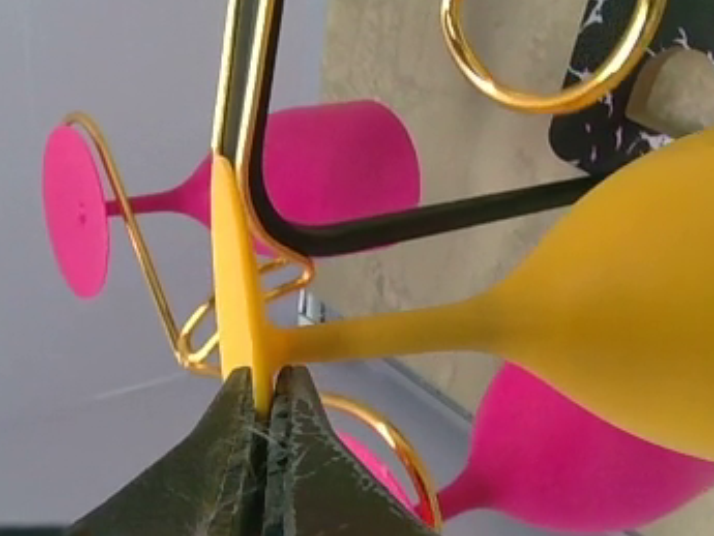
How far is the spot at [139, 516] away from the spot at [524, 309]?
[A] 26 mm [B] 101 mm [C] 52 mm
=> B
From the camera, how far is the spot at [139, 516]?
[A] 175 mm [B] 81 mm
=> B
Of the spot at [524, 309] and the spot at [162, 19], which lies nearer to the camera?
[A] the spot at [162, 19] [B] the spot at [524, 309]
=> B
